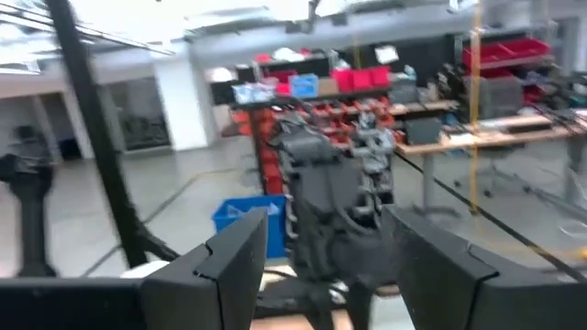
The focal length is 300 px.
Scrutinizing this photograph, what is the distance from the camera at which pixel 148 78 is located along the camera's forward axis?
5.217 metres

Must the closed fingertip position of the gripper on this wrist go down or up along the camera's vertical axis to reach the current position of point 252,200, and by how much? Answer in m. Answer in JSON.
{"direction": "down", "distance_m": 0.291}

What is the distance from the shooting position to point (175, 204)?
3.676 m

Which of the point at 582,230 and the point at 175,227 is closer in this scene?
the point at 582,230

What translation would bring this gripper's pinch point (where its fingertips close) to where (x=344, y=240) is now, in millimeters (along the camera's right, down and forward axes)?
(46, 62, 220)

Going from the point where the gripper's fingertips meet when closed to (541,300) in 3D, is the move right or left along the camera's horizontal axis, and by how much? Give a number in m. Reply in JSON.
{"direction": "right", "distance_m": 0.027}

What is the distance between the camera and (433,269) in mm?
73

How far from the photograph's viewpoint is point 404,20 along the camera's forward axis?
4715mm

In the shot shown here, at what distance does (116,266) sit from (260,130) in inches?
66.84

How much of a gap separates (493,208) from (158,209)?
3.616 meters

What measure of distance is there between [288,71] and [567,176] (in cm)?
337.2

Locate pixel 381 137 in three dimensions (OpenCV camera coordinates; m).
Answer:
(0.675, -0.229, 2.286)

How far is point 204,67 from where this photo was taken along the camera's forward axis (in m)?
5.154

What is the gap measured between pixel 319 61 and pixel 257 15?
57.84 inches

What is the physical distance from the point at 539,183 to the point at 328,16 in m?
3.695

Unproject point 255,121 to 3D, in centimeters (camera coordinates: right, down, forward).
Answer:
(-35.1, -42.6, 273.9)

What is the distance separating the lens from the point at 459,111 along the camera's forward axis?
301.5 cm

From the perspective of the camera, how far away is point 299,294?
1.055 feet

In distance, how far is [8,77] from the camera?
4.700 meters

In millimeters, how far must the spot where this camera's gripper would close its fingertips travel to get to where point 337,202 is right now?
207

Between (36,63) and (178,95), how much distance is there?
2200mm

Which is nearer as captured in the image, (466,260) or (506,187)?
(466,260)

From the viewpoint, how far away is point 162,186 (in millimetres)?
4239

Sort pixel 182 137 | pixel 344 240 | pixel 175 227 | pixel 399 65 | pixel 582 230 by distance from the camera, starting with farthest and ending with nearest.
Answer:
pixel 182 137 → pixel 399 65 → pixel 175 227 → pixel 582 230 → pixel 344 240

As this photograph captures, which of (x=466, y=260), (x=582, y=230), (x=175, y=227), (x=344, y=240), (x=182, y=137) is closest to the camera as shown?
(x=466, y=260)

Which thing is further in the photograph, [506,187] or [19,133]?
[19,133]

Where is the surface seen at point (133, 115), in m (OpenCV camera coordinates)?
(-2.907, -0.957, 5.359)
